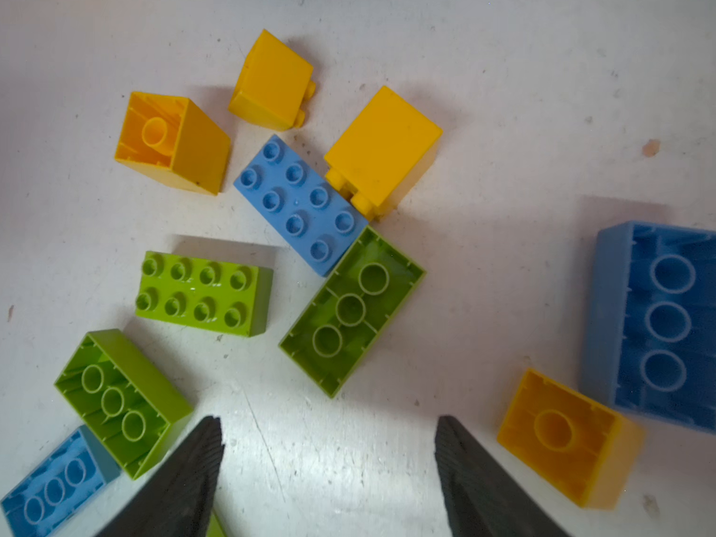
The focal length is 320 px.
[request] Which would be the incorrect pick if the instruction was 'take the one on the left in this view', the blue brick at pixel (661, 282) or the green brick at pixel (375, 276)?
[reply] the blue brick
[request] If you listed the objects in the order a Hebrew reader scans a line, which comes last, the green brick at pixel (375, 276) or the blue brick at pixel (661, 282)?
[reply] the green brick
